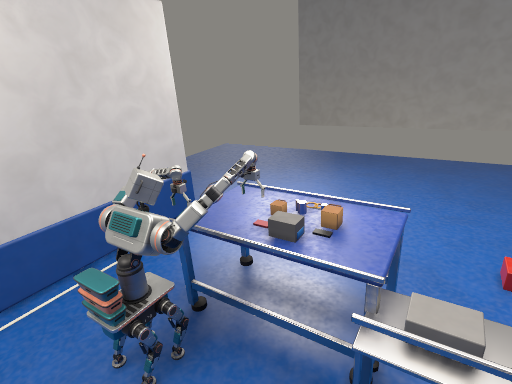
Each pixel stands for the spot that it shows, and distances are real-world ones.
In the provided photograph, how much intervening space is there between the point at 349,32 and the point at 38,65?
923.8cm

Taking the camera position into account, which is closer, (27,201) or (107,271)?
(27,201)

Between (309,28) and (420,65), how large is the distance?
3754 millimetres

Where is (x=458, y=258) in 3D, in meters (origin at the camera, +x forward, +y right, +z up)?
(3.030, 2.057, -0.675)

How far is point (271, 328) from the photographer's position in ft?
7.704

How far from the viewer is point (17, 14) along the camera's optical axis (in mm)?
2501

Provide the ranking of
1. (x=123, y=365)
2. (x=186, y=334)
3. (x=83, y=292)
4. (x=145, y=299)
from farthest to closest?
(x=186, y=334) > (x=123, y=365) > (x=145, y=299) > (x=83, y=292)

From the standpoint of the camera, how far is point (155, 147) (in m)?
3.871

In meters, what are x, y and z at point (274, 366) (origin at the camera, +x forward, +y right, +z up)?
(2.041, 0.127, -1.194)

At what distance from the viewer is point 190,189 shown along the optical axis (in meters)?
4.493

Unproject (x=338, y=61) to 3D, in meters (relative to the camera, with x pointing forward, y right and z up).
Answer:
(9.915, 2.742, 4.338)

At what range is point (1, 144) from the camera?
2538 millimetres

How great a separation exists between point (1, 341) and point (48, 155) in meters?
1.617

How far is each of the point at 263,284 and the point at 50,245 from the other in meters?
2.144

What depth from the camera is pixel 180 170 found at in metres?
2.041

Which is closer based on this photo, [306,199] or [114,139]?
[306,199]

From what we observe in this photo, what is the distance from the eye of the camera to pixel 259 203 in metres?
2.526

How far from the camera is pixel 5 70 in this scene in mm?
2489

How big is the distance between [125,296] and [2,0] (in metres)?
2.575

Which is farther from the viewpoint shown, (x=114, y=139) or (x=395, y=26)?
(x=395, y=26)

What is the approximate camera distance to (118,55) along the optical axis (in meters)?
3.281

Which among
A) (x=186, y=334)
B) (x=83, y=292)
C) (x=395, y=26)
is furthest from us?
(x=395, y=26)

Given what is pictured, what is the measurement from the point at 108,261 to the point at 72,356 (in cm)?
128.8
